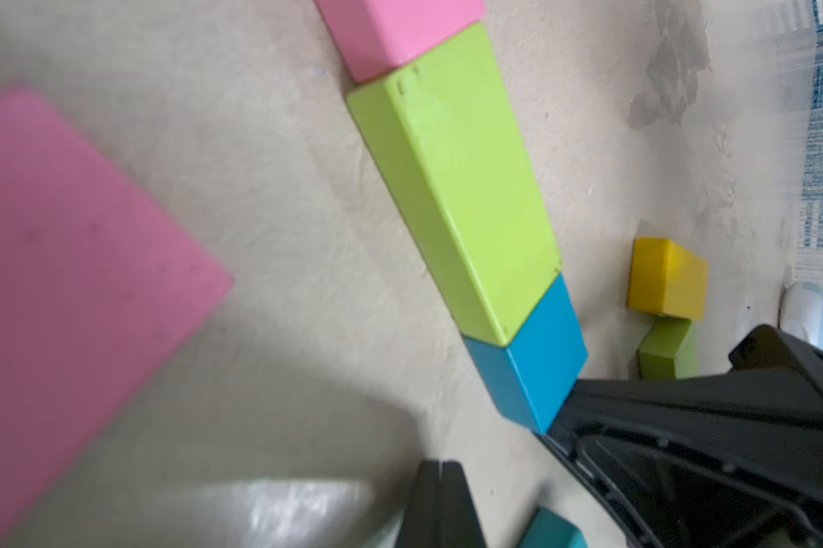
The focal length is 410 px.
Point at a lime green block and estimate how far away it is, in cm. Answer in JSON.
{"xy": [434, 115], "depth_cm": 7.5}
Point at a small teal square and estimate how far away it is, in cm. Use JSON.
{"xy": [531, 370], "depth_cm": 9.9}
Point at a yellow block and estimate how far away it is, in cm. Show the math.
Position in the image: (669, 273)
Endpoints: (664, 315), (673, 242)
Apparent span = sqrt((673 - 664)^2 + (315 - 242)^2) = 74 px
Actual span ≈ 2.8 cm
Distance = focal length * actual span / apparent span = 410 * 2.8 / 74 = 15.5 cm
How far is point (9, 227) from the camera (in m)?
0.04
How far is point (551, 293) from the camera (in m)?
0.10
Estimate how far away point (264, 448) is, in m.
0.07
